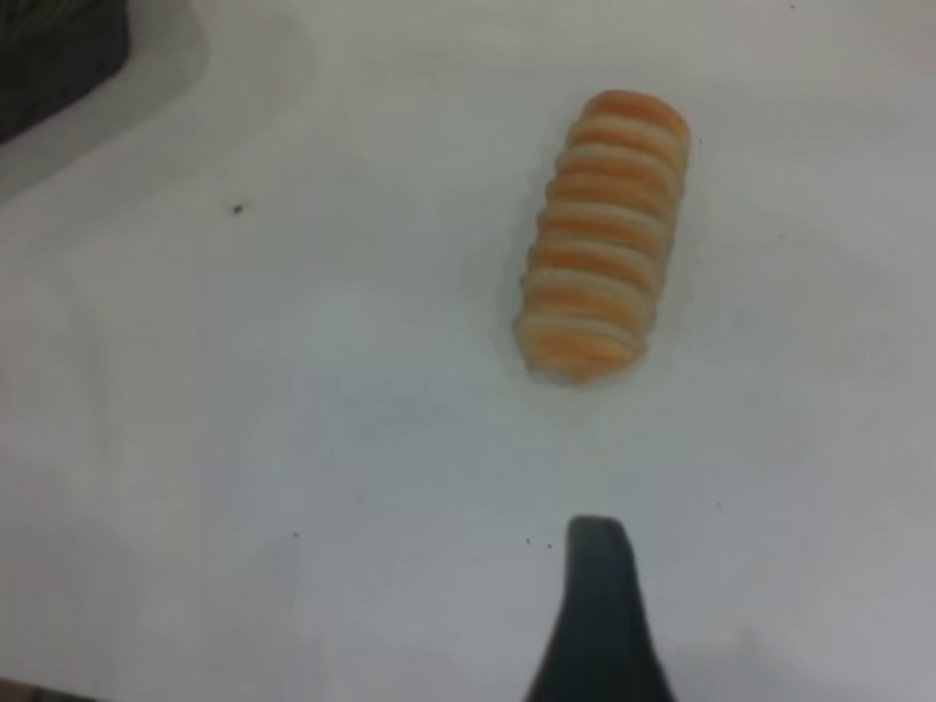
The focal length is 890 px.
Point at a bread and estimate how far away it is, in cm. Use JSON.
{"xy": [603, 236], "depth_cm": 40.3}
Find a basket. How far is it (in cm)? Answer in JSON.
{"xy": [59, 60], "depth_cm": 46.7}
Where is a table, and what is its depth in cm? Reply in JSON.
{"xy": [294, 440], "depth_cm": 42.9}
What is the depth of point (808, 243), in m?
0.440
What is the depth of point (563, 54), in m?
0.487
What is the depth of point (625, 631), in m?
0.094
